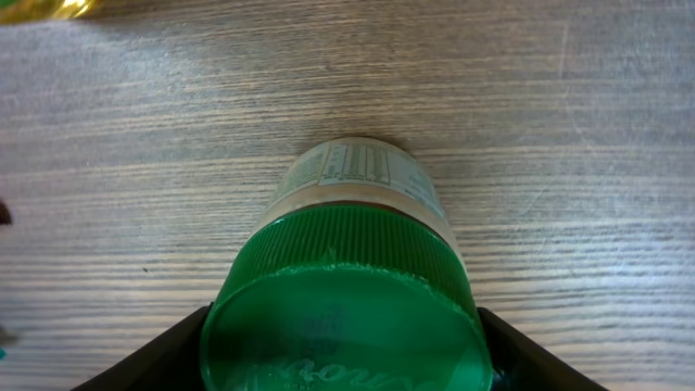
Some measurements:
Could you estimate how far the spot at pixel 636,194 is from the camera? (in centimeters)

14.2 cm

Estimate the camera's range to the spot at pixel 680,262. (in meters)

0.154 m

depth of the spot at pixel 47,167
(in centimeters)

15.7 cm

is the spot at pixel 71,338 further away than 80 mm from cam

yes

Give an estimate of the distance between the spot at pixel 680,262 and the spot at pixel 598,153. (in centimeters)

7.0 cm

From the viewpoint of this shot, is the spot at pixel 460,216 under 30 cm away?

yes

